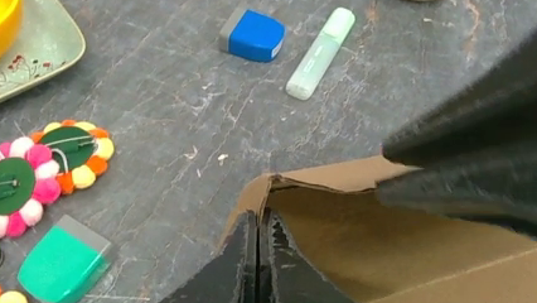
> How far does the TCP still need to travel forward to reach the level of the pale green highlighter pen (centimetres)?
approx. 27.6 cm
> Does aligning the hand with the pale green highlighter pen involve moving right? Answer yes or no.
yes
